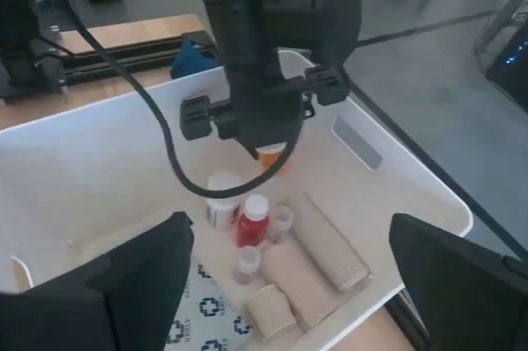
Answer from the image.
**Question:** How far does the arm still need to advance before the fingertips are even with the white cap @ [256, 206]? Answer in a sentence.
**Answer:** The approach depth from the fingertips to the white cap @ [256, 206] is about 29.0cm.

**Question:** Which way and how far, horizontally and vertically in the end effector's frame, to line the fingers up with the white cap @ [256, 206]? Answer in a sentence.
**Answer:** Aligning the claw with the white cap @ [256, 206] in the tool frame takes 1.6cm left and 12.7cm down.

